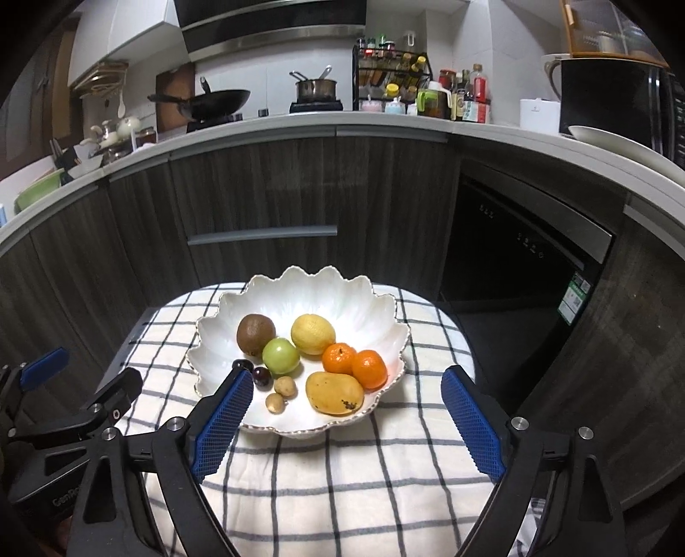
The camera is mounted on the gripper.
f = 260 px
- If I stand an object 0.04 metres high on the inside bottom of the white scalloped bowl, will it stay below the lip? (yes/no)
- yes
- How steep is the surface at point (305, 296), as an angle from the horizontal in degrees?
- 51 degrees
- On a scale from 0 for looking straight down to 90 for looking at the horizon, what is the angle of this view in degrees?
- 57 degrees
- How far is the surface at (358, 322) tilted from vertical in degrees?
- 46 degrees
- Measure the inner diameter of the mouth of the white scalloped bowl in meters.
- 0.27 metres
